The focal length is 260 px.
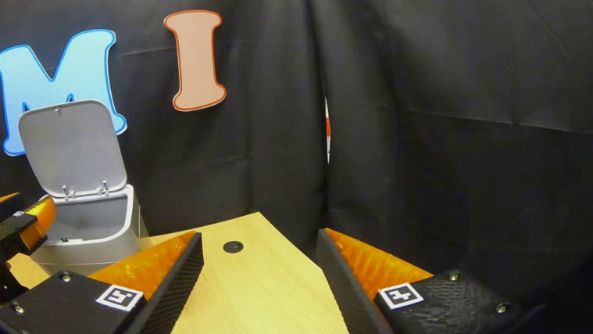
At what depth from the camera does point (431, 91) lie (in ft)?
1.457

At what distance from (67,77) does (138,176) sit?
1.111 ft

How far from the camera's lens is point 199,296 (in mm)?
443

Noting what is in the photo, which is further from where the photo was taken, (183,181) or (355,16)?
(183,181)

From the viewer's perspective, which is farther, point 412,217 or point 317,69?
point 317,69

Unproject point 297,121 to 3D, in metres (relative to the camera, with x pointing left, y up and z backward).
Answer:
(-0.004, 0.143, -0.689)

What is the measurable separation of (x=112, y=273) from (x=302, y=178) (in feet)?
2.261

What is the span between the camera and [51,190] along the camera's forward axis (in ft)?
0.965

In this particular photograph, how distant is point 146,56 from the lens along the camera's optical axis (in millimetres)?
445

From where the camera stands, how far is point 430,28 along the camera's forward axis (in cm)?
38.3

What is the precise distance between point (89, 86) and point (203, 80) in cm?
29.1

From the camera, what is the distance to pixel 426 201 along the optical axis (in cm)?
54.1

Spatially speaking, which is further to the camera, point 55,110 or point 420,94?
point 420,94

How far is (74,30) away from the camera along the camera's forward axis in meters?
0.309

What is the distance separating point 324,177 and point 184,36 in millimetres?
603

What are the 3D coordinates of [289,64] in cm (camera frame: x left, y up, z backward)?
(1.3, 31.5, -62.7)

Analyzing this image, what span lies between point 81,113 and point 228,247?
1.664 ft

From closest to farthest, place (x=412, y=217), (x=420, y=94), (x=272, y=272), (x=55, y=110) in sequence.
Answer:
(x=55, y=110), (x=420, y=94), (x=272, y=272), (x=412, y=217)

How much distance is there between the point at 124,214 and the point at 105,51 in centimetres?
41.6

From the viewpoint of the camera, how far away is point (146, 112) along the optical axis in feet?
1.640

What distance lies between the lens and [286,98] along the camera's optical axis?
66.3 cm

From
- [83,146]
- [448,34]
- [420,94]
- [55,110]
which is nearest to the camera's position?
[55,110]

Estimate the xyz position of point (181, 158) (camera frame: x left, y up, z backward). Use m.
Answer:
(0.302, 0.019, -0.610)
